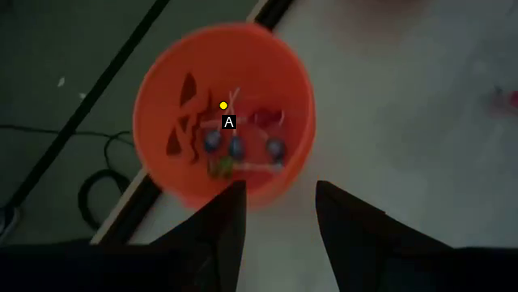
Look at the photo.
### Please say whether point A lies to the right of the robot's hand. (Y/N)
N.

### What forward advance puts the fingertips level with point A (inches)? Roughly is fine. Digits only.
8

